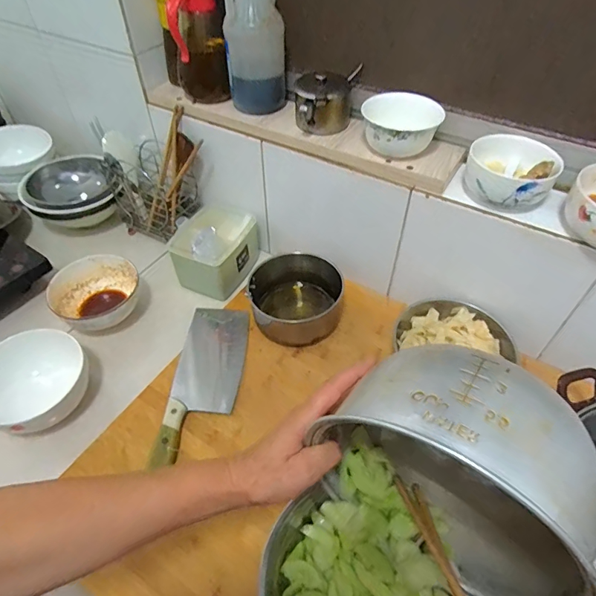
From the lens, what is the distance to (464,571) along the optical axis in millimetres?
357

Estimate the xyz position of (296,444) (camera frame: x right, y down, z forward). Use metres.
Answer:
(-0.001, 0.117, 0.341)

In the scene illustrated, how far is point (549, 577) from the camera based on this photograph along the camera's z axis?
303 millimetres

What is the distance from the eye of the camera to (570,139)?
550mm

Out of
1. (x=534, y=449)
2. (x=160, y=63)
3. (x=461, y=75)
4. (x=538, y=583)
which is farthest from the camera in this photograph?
(x=160, y=63)

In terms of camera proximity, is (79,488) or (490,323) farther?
(490,323)

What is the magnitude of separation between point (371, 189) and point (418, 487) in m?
0.448

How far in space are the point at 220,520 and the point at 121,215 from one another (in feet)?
2.126

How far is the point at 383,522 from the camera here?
379 mm

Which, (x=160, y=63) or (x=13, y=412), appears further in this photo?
(x=160, y=63)

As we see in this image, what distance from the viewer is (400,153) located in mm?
577

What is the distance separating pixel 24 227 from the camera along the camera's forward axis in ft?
2.807

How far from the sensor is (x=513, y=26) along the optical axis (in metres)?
0.527

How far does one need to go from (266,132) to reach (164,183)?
242mm

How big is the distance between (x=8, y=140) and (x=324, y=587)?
42.36 inches

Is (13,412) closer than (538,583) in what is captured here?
No

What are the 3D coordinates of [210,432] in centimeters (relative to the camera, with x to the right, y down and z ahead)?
(-11.8, 18.1, 57.4)

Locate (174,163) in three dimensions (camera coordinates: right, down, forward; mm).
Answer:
(-229, -248, 787)

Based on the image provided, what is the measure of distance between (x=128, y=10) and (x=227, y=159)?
284 mm

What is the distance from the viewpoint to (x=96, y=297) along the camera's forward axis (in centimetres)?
75.1

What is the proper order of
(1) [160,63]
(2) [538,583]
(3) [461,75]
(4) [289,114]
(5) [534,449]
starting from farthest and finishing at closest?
(1) [160,63] > (4) [289,114] > (3) [461,75] > (2) [538,583] > (5) [534,449]

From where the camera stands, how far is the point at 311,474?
328 mm

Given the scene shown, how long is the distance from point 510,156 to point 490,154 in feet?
0.087
